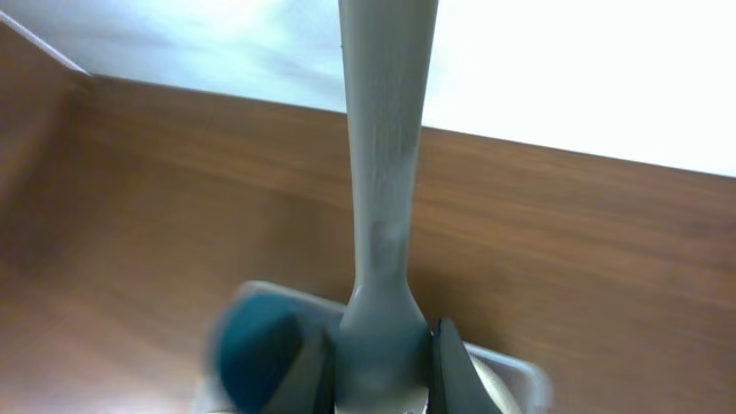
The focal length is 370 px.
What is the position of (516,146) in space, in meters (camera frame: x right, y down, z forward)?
(0.203, -0.079, 0.497)

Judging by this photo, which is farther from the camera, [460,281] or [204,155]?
[204,155]

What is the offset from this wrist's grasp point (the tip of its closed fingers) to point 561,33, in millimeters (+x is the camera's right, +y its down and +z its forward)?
(174, -187, 232)

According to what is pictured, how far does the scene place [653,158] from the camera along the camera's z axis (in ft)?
1.411

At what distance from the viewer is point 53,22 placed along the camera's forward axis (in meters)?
0.676

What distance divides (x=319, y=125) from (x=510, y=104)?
29.3 centimetres

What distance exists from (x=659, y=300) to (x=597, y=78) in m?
0.242

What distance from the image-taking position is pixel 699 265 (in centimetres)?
39.3

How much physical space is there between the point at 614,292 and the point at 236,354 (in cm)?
39.2

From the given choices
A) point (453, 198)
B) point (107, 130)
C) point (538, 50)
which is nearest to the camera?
point (538, 50)

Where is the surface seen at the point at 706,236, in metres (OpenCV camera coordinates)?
(0.370, 0.033, 0.400)

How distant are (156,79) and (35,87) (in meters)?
0.289

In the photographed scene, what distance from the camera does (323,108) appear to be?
610mm

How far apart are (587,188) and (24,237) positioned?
3.105ft

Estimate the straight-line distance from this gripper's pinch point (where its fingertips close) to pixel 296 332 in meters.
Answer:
0.215

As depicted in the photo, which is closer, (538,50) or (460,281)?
(538,50)

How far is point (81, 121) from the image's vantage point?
777 millimetres

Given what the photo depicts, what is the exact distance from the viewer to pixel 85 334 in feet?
1.890

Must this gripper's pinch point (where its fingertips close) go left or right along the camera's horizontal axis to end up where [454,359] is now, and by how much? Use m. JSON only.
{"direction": "right", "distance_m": 0.018}

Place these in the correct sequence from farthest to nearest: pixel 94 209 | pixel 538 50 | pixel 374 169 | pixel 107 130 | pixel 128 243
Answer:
1. pixel 107 130
2. pixel 94 209
3. pixel 128 243
4. pixel 538 50
5. pixel 374 169

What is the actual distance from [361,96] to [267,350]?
271 millimetres

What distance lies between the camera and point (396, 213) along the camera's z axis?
0.262ft

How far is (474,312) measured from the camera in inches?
17.17

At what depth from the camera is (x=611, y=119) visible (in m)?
0.399

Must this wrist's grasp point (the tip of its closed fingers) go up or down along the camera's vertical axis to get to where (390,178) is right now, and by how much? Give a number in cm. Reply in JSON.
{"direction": "up", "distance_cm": 4.0}

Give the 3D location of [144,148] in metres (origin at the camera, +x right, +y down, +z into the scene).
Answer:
(-0.412, -0.106, 0.693)

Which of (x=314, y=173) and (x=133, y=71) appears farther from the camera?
(x=133, y=71)
